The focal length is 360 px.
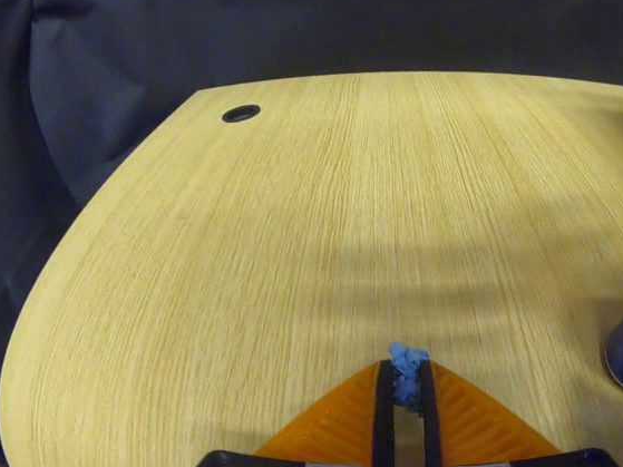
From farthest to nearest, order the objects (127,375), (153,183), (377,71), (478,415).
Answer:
1. (377,71)
2. (153,183)
3. (127,375)
4. (478,415)

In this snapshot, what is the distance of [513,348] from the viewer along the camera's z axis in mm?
168

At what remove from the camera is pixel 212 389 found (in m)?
0.189

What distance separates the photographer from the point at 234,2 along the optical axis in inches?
16.24

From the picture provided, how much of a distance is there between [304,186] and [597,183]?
27.2cm

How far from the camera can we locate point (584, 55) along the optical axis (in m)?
0.354

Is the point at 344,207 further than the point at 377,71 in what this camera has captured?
No

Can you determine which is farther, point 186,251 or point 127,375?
point 186,251

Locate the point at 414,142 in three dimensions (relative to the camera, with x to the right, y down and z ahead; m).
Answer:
(0.099, -0.104, 0.332)

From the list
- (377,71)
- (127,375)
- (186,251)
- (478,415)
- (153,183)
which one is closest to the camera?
(478,415)

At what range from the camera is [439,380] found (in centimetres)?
11.5

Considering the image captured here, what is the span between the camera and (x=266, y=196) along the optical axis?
0.307 metres

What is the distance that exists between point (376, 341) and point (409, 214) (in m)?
0.117

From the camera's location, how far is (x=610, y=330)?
15.3 centimetres

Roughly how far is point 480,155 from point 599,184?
0.121 m

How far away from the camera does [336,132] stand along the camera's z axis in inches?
14.48

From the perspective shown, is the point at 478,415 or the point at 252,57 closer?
the point at 478,415

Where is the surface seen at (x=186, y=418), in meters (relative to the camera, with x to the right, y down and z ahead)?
(-0.082, 0.121, 0.177)

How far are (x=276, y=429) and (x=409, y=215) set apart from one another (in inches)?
7.52

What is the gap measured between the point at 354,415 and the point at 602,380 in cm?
15.1

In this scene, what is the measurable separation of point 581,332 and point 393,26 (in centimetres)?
47.1

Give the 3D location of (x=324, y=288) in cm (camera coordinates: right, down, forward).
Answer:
(0.8, 4.0, 22.7)

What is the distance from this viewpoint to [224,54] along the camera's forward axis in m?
0.489
